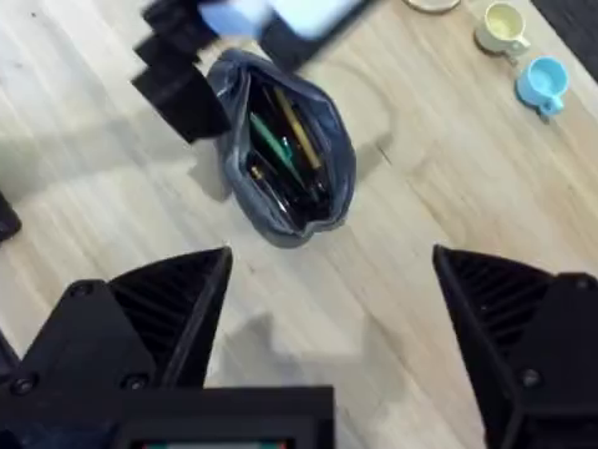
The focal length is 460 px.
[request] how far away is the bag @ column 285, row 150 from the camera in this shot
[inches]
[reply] around 19.8 in
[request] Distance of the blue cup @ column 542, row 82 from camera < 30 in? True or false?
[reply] true
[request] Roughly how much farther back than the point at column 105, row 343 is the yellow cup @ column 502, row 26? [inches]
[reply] around 17.7 in
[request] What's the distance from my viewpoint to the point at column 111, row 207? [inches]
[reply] around 20.4 in
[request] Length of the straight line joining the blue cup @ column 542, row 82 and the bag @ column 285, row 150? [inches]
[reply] around 13.8 in
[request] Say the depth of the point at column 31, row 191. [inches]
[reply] around 20.2 in
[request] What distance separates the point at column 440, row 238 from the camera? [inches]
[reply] around 21.3 in
